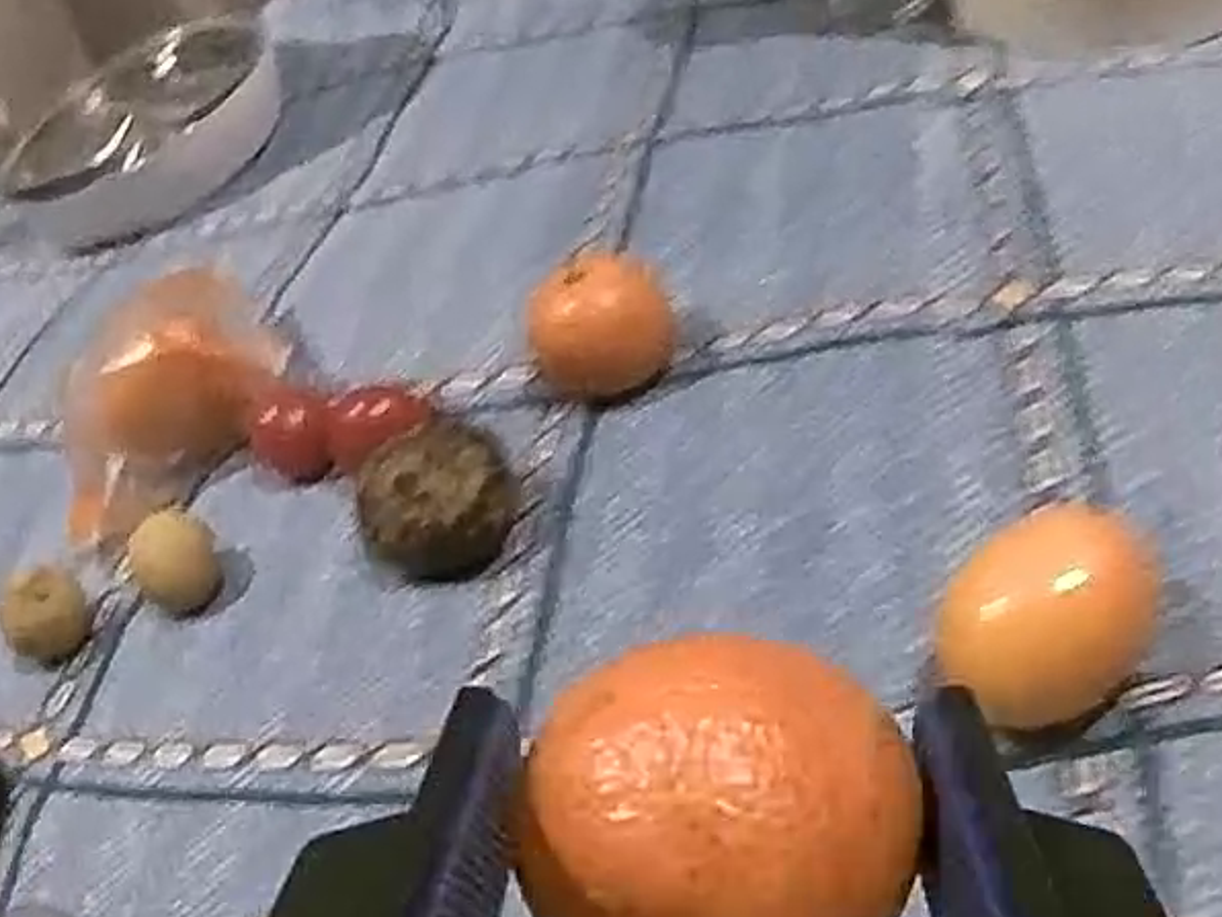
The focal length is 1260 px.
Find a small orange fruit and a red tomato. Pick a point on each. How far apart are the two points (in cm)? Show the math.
Small orange fruit: pixel (722, 801), depth ≈ 10.1 cm
Red tomato: pixel (382, 411), depth ≈ 33.0 cm
Offset in the image plane ≈ 9.3 cm
Depth offset = 33.0 - 10.1 = 22.9 cm
Total distance = √(offset in the image plane² + depth offset²) = √(9.3² + 22.9²) = 24.7 cm
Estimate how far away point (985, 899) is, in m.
0.087
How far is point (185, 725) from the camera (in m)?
0.288
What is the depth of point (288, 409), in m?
0.351
